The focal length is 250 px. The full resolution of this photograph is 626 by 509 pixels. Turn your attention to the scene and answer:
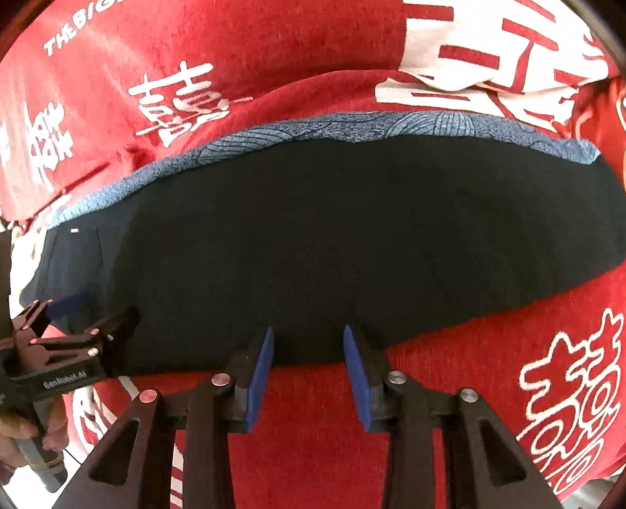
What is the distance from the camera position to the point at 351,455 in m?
0.103

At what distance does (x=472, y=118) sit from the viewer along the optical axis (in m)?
0.154

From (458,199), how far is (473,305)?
0.235ft

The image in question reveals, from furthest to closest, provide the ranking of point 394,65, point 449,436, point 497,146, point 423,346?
point 394,65 > point 497,146 > point 423,346 > point 449,436

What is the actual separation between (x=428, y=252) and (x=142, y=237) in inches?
9.28

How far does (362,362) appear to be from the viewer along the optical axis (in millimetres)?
85

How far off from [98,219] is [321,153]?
28.9cm

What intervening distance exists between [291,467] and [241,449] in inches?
1.29

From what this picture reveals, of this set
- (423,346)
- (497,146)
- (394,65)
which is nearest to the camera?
(423,346)

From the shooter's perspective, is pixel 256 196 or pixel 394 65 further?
pixel 394 65

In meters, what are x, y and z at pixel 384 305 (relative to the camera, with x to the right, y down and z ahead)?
(0.039, 0.027, 0.128)

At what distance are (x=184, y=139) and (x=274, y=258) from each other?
0.263m

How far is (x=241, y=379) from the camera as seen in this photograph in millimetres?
76

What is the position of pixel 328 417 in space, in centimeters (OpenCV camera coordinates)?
(0.9, 8.9, 11.5)

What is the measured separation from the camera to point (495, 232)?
0.431 ft

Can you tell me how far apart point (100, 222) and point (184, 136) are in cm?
17.0

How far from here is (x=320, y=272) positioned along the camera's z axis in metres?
0.141

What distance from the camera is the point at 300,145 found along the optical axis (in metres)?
0.183

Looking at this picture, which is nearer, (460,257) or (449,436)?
(449,436)

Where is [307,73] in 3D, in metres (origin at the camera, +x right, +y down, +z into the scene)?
(-0.005, -0.209, 0.231)

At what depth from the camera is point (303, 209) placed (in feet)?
0.530

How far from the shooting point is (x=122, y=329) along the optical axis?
13.7 centimetres
